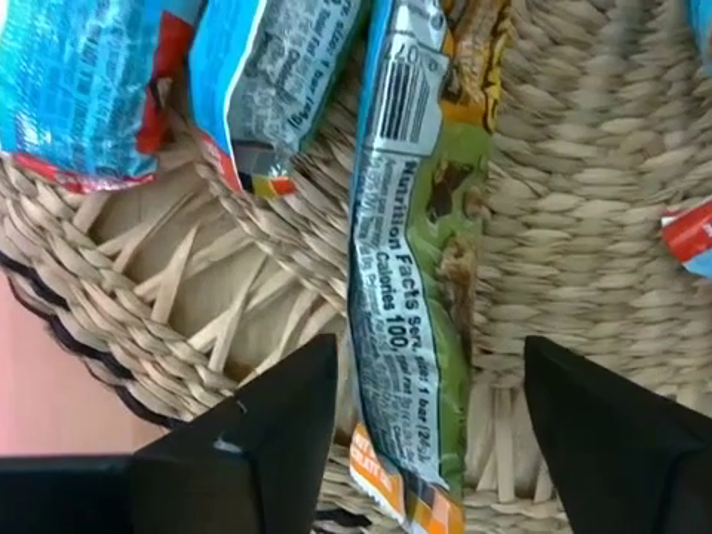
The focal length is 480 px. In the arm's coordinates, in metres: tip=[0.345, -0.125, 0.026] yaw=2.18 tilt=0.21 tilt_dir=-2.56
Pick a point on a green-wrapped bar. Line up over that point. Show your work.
Green-wrapped bar: at (410, 254)
Where the gripper would land: (431, 355)
Offset right in the image: about -0.006 m
Offset up in the image: about 0.024 m
Image right, in the arm's axes = (cos(yaw), sin(yaw)) = (cos(2.18), sin(2.18)) = (-0.572, 0.820)
Image up, in the arm's axes = (-sin(yaw), cos(yaw)) = (-0.820, -0.572)
Move = offset right * image right + offset up * image up = -0.006 * (-0.572, 0.820) + 0.024 * (-0.820, -0.572) = (-0.016, -0.019) m
Goal = tip + move = (0.345, -0.125) + (-0.016, -0.019) = (0.329, -0.144) m
Length of the move = sqrt((-0.016)^2 + (-0.019)^2) = 0.025 m
Lined up before moving (within 0.02 m)? 0.025 >= 0.02, so no
